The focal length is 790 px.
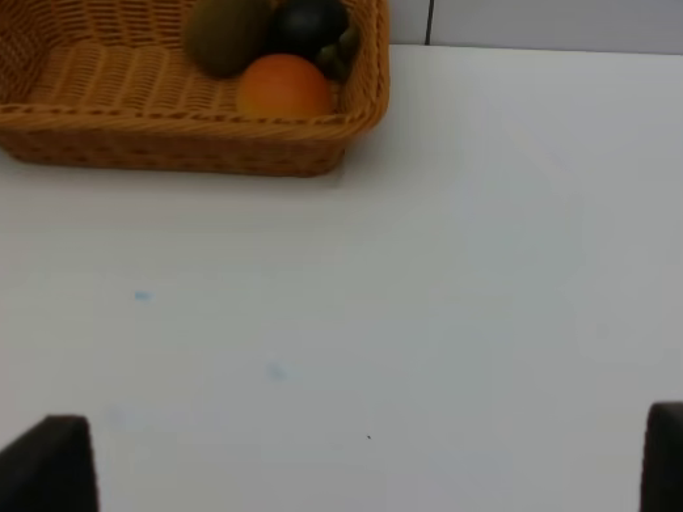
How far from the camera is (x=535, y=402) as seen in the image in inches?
18.68

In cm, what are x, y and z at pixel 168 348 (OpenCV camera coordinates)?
(-10.9, 5.8, 49.7)

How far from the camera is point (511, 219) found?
1.900 feet

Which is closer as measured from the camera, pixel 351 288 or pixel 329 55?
pixel 351 288

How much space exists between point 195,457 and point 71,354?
0.363 feet

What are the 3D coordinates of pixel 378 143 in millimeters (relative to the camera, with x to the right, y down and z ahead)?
(30, -91, 637)

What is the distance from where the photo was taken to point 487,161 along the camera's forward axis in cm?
62.3

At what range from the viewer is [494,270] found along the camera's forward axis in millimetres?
545

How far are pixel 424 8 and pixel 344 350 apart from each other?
369 millimetres

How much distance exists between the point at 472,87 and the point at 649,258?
0.744 feet

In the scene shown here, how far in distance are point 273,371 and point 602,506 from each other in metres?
0.201

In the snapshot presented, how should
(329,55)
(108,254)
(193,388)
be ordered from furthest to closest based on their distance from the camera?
(329,55) → (108,254) → (193,388)

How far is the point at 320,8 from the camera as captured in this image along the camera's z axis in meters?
0.654

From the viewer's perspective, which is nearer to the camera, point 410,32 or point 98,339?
point 98,339

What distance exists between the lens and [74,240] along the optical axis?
560mm

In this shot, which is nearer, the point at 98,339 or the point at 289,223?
the point at 98,339

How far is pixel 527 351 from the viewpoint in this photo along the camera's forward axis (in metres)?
0.500

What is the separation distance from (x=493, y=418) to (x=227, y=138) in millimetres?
258

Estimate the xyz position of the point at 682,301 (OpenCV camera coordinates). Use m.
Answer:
(0.226, 0.030, 0.529)

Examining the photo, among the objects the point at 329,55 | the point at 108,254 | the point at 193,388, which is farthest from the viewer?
the point at 329,55

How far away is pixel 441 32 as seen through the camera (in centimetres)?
73.4

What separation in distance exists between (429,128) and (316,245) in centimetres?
16.2

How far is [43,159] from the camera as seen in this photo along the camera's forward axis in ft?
1.988
